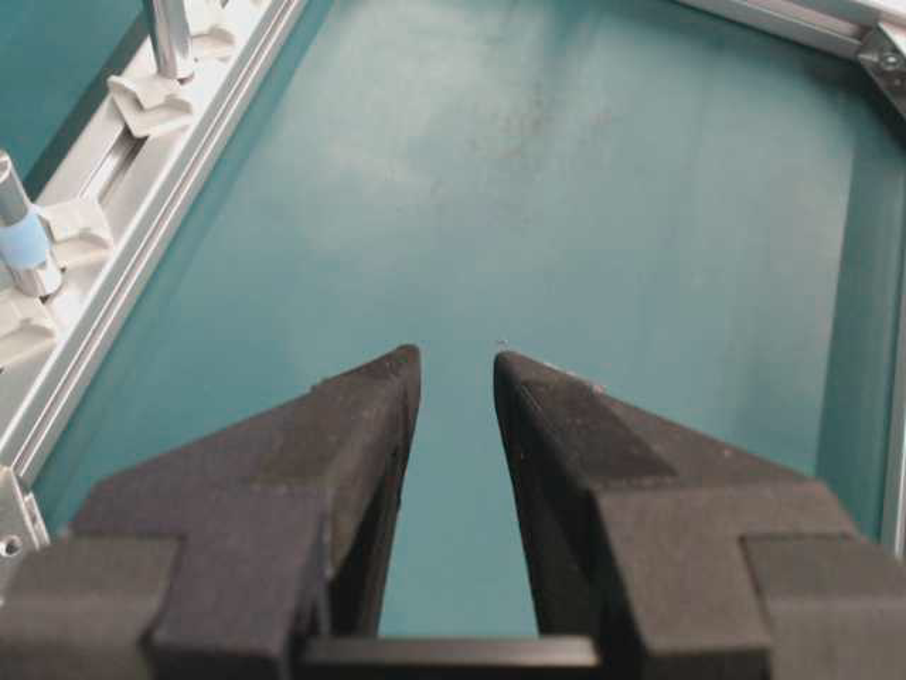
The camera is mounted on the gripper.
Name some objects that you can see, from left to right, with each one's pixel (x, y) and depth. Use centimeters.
silver aluminum rail: [143, 189]; 25.9 cm
metal rod: [169, 29]; 26.0 cm

